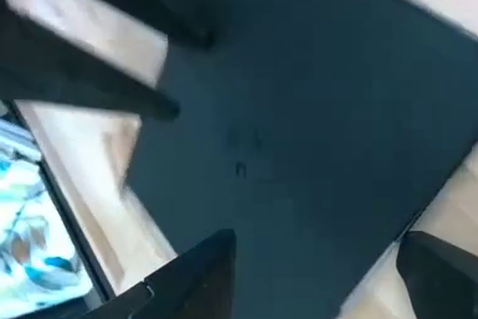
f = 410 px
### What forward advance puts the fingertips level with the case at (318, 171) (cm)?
About 1.5 centimeters.

